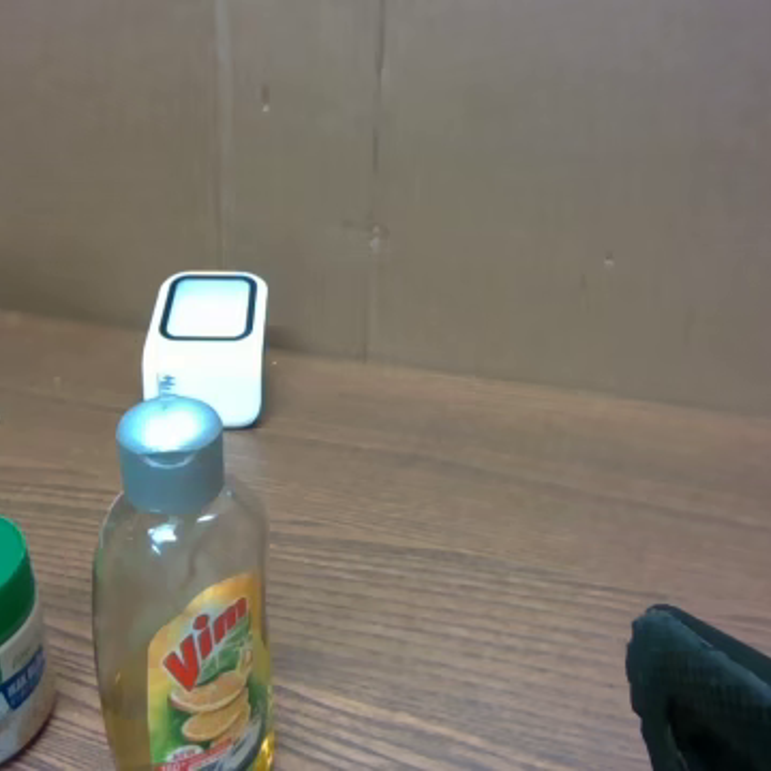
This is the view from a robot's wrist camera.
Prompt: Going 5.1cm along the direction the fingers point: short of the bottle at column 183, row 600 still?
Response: Yes

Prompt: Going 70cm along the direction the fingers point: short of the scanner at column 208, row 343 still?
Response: No

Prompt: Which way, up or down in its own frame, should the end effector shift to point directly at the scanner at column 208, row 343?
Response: Down

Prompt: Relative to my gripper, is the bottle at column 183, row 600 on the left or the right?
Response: left

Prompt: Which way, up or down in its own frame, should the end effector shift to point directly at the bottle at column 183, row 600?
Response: Down

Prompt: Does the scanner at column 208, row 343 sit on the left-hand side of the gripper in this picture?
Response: Yes

